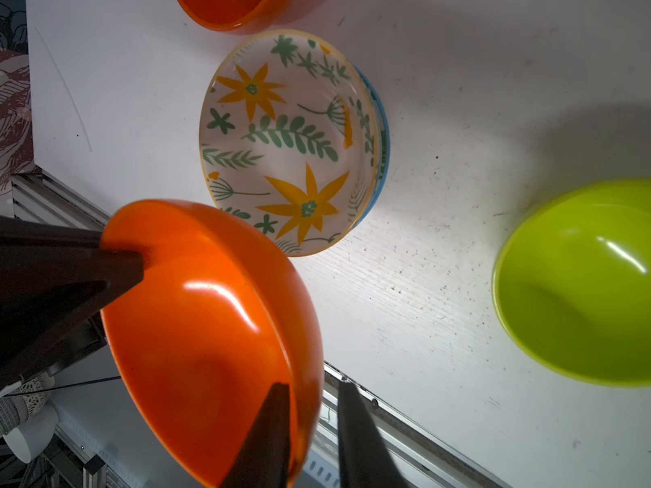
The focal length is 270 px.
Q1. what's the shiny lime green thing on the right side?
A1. A bowl

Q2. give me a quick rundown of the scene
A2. A dark gripper is at the left and bottom edges, with a tilted orange bowl at its jaws. Below is a white tabletop with a floral-patterned dish, a green bowl and part of another orange item at the top. Metal framing and some clutter show beyond the table edge.

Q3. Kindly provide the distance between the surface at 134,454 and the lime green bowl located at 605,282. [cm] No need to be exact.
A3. 72 cm

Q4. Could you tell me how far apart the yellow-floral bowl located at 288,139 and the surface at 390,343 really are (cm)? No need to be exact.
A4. 20 cm

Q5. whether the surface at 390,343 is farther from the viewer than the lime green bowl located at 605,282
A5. yes

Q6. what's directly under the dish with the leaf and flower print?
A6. A blue dish is under it, with just its edge showing.

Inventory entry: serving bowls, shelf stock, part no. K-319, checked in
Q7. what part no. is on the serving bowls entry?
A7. The part number is K-319.

